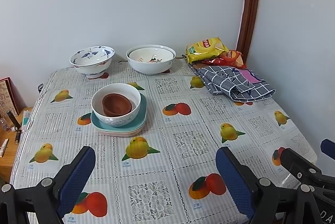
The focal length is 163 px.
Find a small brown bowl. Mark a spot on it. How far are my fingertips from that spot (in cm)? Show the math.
Where the fingertips would meet: pixel (155, 146), depth ≈ 13.1 cm
Small brown bowl: pixel (117, 103), depth ≈ 39.3 cm
Forward = object depth - fingertip depth = 39.3 - 13.1 = 26.2 cm
Right of the fingertips ≈ -9.5 cm
Down from the fingertips ≈ -3.4 cm
Straight-line distance = sqrt(forward^2 + right^2 + down^2) = sqrt(26.2^2 + (-9.5)^2 + (-3.4)^2) = 28.1 cm
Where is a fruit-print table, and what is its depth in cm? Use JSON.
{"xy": [184, 145], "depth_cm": 37.4}
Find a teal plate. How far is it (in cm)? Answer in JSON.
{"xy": [142, 109], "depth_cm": 40.7}
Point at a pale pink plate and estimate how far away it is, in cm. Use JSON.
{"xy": [118, 134], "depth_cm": 37.8}
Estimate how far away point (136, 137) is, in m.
0.39
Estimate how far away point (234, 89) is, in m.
0.52
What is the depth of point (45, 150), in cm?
33.4
